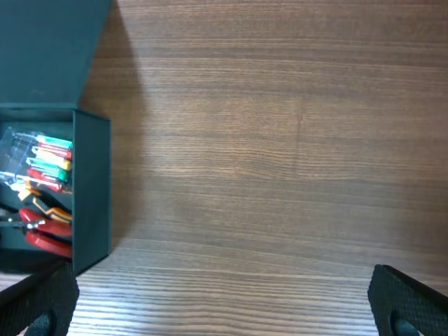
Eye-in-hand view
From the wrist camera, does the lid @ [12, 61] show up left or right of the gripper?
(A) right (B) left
(B)
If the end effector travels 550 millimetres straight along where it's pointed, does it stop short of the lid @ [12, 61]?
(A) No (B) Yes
(A)
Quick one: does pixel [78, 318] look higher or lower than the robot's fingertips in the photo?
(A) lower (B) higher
(A)
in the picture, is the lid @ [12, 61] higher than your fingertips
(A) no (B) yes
(B)
